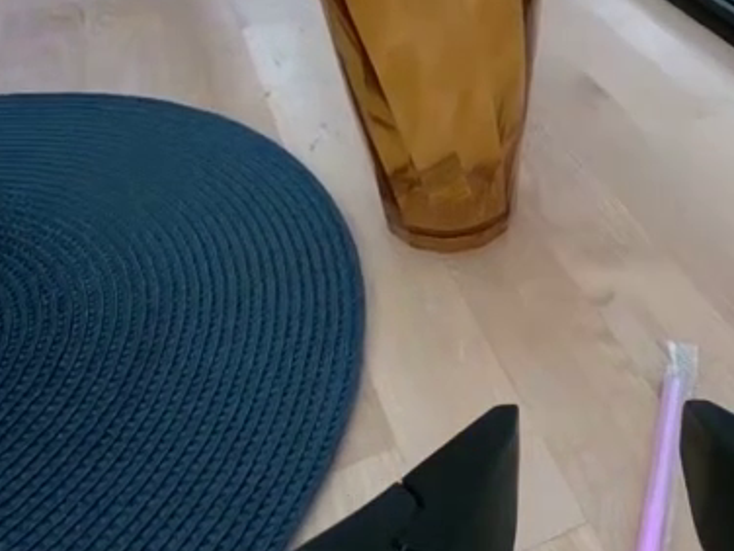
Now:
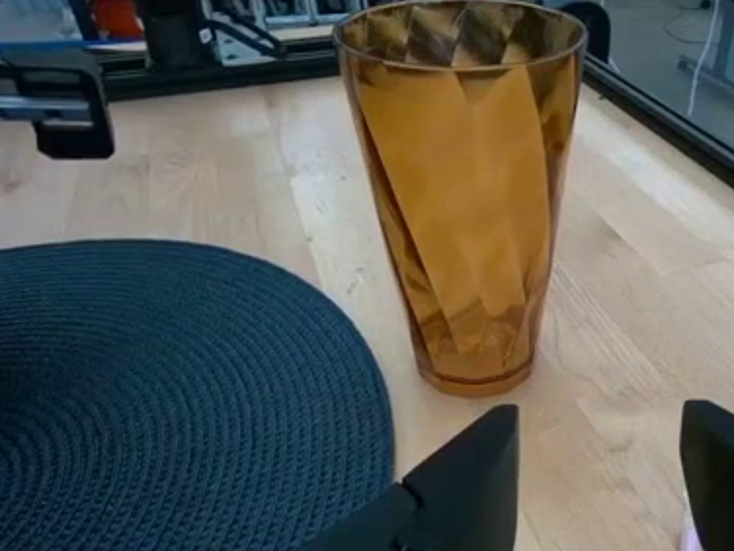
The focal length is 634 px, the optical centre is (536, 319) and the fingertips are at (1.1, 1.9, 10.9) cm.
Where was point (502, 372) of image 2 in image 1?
[477, 224]
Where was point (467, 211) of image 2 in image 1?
[437, 59]
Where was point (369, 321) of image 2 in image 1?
[334, 176]
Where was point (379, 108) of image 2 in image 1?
out of view
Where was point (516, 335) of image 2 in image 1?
[491, 188]
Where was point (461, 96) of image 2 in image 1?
out of view
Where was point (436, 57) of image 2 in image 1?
out of view
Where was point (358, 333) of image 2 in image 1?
[322, 188]
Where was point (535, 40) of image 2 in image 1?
out of view
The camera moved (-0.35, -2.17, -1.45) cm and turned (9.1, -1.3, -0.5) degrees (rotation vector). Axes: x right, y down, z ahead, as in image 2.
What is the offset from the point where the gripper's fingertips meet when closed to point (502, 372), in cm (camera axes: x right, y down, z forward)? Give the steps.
Match in image 1: (477, 224)
Lens distortion: small
Corrected for the turn = (477, 224) rotated by (-9.1, 1.3, 0.5) degrees = (492, 325)
Parallax in y = 325 − 372 = -47 px
Pixels from centre = 325 − 319 = 6 px
Depth = (focal length × move down − pixels from centre × move ahead) / parallax = (634 × (-2.17) − 6 × (-1.45)) / (-47) = (-1375.78 − (-8.7)) / (-47) = -1367.08 / (-47) = 29.1 cm
Right of the camera = (x − centre x) × depth / focal length = (502 − 536) × 29.1 / 634 = -1.6 cm
Down from the camera = (y − centre y) × depth / focal length = (372 − 319) × 29.1 / 634 = 2.4 cm
From the fingertips = (right, down, depth) − fingertips = (-1.6, 2.4, 29.1) − (1.1, 1.9, 10.9) = (-2.7, 0.5, 18.2) cm
Would the fingertips close on that exact spot? no
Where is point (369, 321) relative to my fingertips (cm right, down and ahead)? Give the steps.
Match in image 1: (334, 176)
Lens distortion: small
Corrected for the turn = (334, 176) rotated by (-9.1, 1.3, 0.5) degrees = (355, 278)
Parallax in y = 278 − 321 = -43 px
Pixels from centre = 278 − 319 = -41 px
Depth = (focal length × move down − pixels from centre × move ahead) / parallax = (634 × (-2.17) − (-41) × (-1.45)) / (-43) = (-1375.78 − 59.45) / (-43) = -1435.23 / (-43) = 33.4 cm
Right of the camera = (x − centre x) × depth / focal length = (369 − 536) × 33.4 / 634 = -8.8 cm
Down from the camera = (y − centre y) × depth / focal length = (321 − 319) × 33.4 / 634 = 0.1 cm
From the fingertips = (right, down, depth) − fingertips = (-8.8, 0.1, 33.4) − (1.1, 1.9, 10.9) = (-9.9, -1.8, 22.5) cm
Would the fingertips close on that exact spot? no
